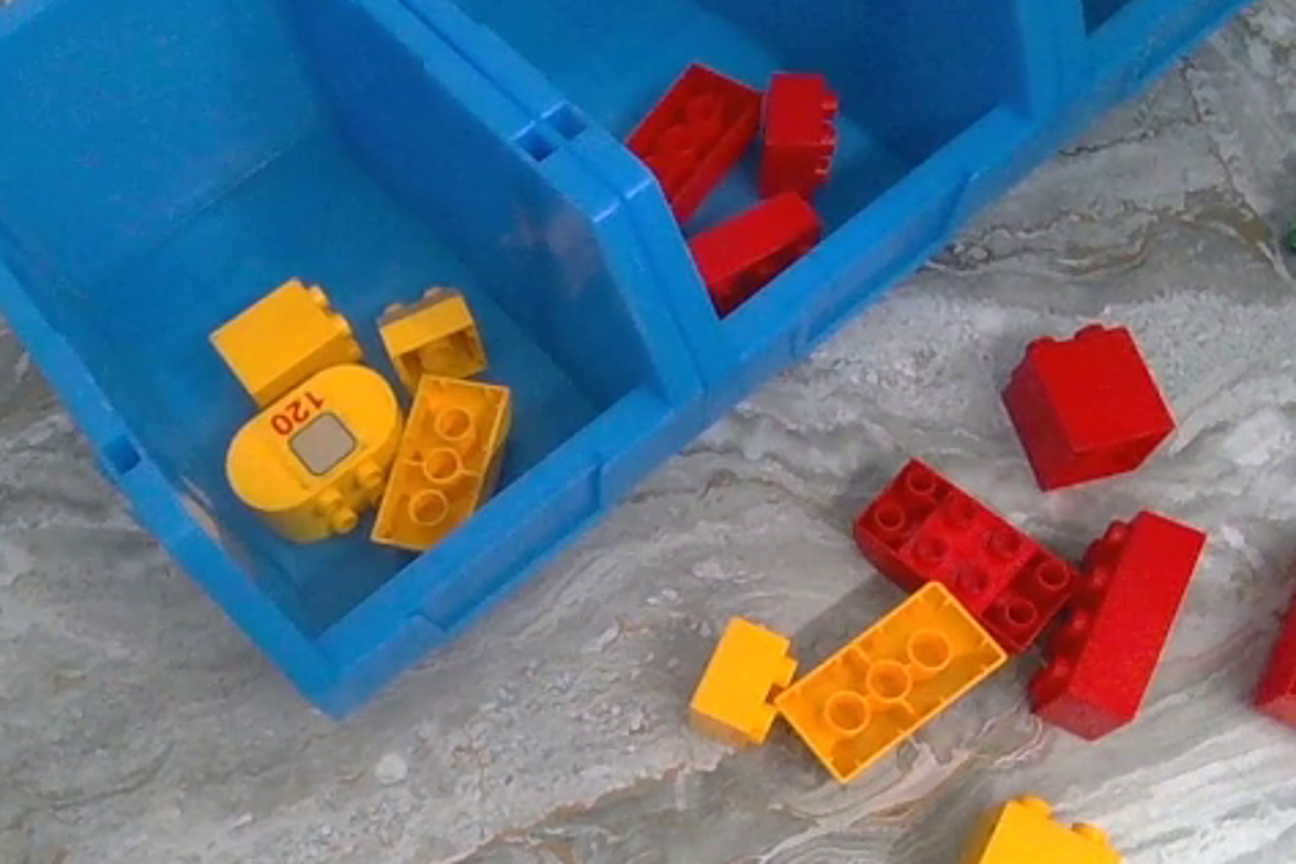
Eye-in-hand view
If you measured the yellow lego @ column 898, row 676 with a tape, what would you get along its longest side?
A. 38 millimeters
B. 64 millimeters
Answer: B. 64 millimeters
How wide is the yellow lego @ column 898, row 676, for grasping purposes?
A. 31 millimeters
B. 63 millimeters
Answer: A. 31 millimeters
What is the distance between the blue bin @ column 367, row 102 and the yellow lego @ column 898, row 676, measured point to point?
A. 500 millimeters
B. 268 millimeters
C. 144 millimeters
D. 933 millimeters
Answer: B. 268 millimeters
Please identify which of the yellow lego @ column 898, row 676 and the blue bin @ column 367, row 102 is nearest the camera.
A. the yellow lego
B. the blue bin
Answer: A. the yellow lego
